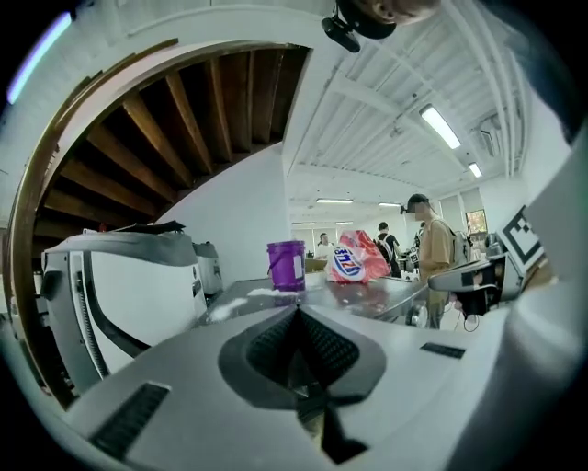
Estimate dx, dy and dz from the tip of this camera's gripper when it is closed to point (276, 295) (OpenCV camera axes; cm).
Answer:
(-6.7, 13.4, 31.5)

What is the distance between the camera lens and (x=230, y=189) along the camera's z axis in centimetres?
153.0

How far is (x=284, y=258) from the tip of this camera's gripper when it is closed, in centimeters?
41.3

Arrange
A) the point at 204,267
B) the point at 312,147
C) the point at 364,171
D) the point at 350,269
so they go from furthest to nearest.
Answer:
1. the point at 364,171
2. the point at 312,147
3. the point at 204,267
4. the point at 350,269

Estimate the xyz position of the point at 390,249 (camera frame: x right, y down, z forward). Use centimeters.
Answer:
(164.3, 20.9, 208.6)

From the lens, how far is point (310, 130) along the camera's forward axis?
1.41m

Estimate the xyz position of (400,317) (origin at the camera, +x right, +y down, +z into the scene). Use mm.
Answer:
(225, 171, 229)

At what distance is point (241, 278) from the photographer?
1525 millimetres

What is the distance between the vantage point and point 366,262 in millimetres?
435

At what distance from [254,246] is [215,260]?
1.750 ft

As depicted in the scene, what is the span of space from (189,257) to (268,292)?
1.188ft

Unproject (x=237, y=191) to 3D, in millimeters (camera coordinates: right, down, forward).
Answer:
(-687, -551, 1559)

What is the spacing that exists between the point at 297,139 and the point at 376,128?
1.22 metres

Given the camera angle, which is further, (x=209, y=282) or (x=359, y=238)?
(x=209, y=282)

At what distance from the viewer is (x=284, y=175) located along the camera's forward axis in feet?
5.93

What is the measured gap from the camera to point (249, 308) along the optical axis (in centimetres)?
32.4

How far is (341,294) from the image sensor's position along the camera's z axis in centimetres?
36.2

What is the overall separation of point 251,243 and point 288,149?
1372 millimetres

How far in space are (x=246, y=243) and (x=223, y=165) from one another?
99.9 cm

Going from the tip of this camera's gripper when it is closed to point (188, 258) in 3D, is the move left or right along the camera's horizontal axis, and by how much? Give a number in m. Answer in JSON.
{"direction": "left", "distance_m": 0.432}

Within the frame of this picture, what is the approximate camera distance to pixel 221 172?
150.0 cm

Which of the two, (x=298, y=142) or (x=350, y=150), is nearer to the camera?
(x=298, y=142)

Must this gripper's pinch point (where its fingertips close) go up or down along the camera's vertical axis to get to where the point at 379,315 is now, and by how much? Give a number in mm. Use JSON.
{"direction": "down", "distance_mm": 93}

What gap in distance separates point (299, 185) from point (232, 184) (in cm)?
210.8

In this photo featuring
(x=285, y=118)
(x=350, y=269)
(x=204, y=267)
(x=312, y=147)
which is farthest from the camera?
(x=312, y=147)

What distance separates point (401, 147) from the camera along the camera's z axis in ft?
6.18

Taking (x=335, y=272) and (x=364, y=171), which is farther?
(x=364, y=171)
